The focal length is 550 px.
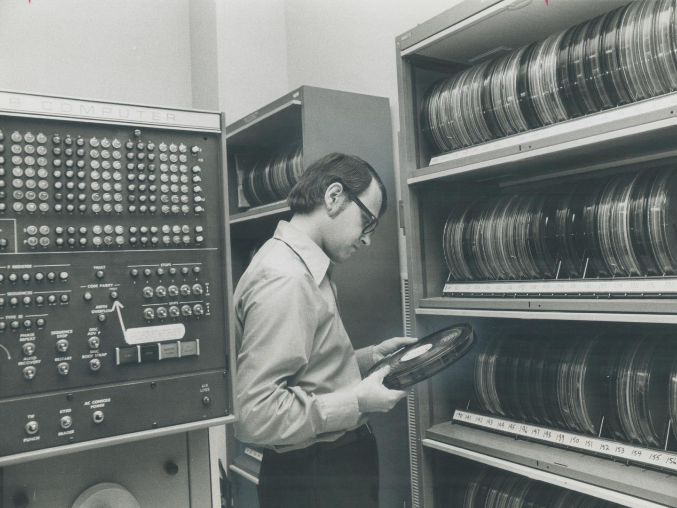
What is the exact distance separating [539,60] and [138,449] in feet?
4.47

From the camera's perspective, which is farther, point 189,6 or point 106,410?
point 189,6

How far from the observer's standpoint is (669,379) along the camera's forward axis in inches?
49.8

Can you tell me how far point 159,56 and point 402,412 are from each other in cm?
233

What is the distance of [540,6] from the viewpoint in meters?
1.46

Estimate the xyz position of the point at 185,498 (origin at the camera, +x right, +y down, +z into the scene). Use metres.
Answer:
(-0.28, 0.45, 1.01)

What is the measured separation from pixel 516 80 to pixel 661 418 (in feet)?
3.12

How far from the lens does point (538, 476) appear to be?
139 centimetres

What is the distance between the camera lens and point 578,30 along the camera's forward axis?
1430 mm

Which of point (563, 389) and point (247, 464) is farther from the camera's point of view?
point (247, 464)

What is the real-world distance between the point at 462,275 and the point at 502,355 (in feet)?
0.93

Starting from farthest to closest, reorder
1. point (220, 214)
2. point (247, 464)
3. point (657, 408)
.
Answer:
point (247, 464) > point (657, 408) > point (220, 214)

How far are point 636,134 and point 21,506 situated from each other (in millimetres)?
1376

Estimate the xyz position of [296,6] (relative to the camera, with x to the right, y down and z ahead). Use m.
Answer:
(-0.24, -1.40, 3.11)

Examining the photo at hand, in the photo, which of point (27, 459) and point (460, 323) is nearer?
point (27, 459)

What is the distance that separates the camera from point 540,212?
1553 mm

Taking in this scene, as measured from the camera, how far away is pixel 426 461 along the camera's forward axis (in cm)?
174

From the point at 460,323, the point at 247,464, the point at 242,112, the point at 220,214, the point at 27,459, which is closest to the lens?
the point at 27,459

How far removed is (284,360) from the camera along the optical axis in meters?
1.26

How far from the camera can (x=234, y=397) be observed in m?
0.98

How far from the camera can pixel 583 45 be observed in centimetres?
139

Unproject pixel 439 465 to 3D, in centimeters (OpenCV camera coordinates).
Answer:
(32, 68, 177)

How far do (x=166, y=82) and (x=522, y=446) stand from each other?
2637mm
